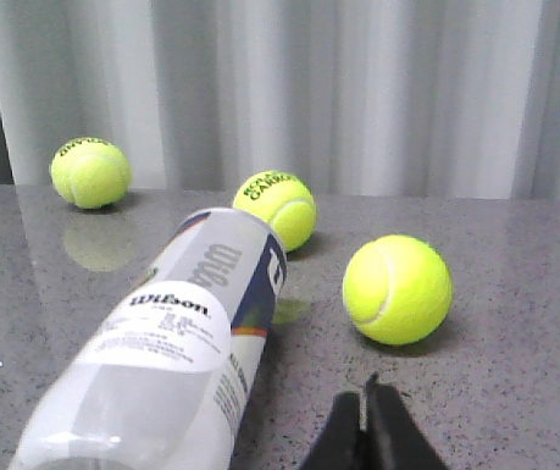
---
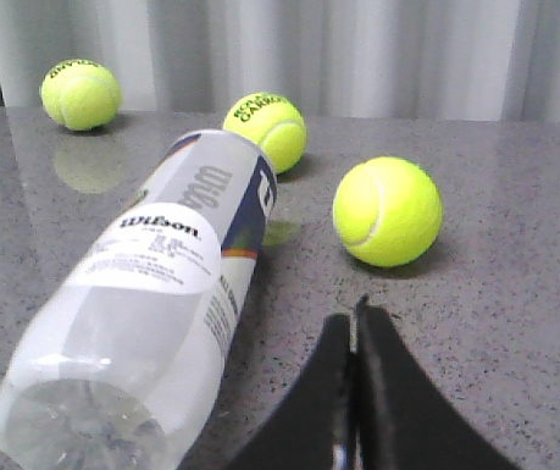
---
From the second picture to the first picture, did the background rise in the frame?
no
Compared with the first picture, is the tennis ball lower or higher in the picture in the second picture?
higher
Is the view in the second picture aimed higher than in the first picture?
no
